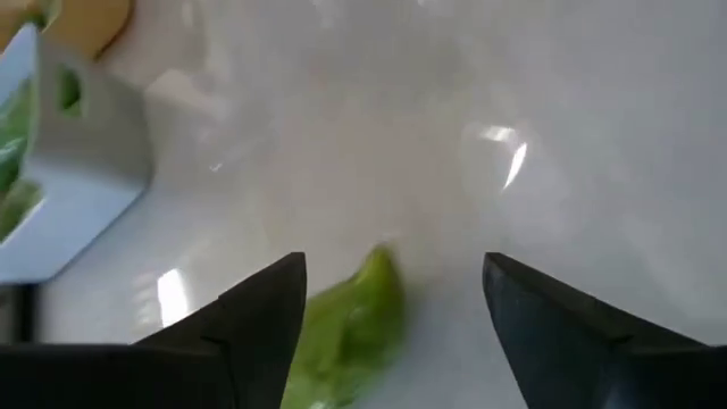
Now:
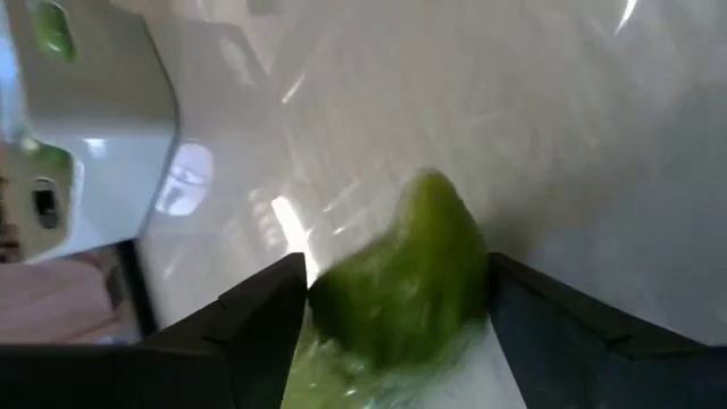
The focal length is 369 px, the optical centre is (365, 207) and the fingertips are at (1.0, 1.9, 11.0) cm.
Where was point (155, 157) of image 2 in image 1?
[115, 207]
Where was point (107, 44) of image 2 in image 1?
[108, 113]
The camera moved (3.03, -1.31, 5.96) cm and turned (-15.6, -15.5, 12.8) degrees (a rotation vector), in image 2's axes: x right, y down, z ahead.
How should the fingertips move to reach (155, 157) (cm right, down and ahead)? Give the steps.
Match in image 1: (115, 207)
Lens distortion: small
Without the rotation = (115, 207) rotated by (15.6, 15.5, -12.8) degrees = (232, 151)
Disparity in x = 232 − 155 = 77 px
Pixels from centre = 232 − 365 = -133 px
Depth = (focal length × move right − pixels from centre × move ahead) / disparity = (369 × 3.03 − (-133) × 5.96) / 77 = (1118.07 − (-792.68)) / 77 = 1910.75 / 77 = 24.8 cm
Right of the camera ≈ -14.3 cm
Down from the camera ≈ -3.4 cm
From the fingertips = (right, down, depth) − fingertips = (-14.3, -3.4, 24.8) − (1.0, 1.9, 11.0) = (-15.3, -5.3, 13.8) cm
Between the fingers? no
